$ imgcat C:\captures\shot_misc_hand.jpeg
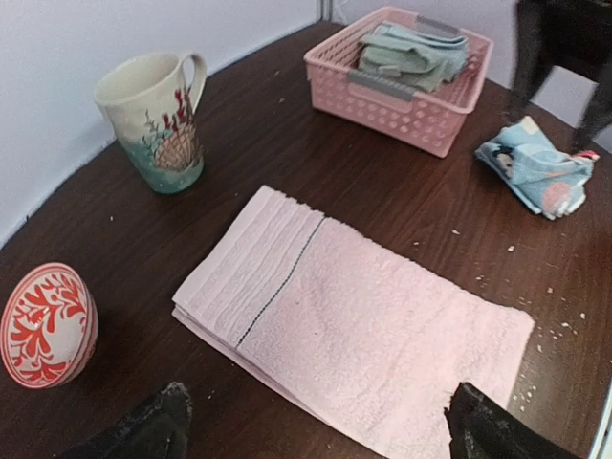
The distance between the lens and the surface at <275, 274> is twenty-eight centimetres.
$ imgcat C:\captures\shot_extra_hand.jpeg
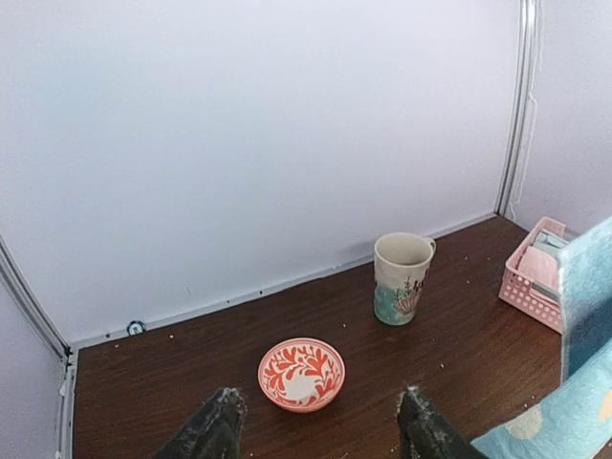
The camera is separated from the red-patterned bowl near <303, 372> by forty-four centimetres.
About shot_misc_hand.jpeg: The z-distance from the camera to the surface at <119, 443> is six centimetres.
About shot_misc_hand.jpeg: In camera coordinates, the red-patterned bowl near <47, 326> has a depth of twenty-three centimetres.
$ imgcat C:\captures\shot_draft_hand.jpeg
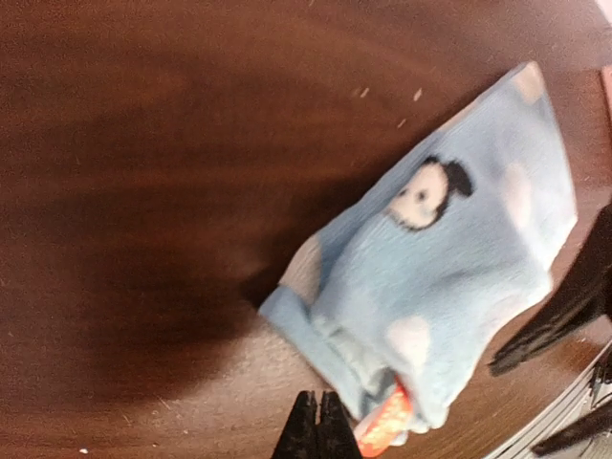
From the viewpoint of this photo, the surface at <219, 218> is twelve centimetres away.
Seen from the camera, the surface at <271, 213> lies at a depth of twelve centimetres.
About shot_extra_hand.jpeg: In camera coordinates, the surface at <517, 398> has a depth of thirty-eight centimetres.
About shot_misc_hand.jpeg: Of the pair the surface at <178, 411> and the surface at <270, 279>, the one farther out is the surface at <270, 279>.
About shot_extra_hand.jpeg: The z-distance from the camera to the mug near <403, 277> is forty-six centimetres.
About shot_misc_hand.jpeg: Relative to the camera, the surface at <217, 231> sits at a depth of thirty-two centimetres.
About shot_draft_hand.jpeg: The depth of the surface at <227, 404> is twelve centimetres.
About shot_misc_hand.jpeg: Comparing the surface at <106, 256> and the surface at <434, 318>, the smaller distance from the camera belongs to the surface at <434, 318>.
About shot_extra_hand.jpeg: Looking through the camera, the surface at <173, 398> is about forty-one centimetres away.
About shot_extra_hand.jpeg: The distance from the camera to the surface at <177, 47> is thirty-eight centimetres.
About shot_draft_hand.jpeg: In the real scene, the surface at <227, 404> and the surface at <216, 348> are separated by three centimetres, point to point.
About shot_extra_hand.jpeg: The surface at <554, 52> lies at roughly fifty-seven centimetres from the camera.
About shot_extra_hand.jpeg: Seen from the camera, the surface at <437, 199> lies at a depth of seventy-four centimetres.
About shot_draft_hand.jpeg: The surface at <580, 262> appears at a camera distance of nine centimetres.
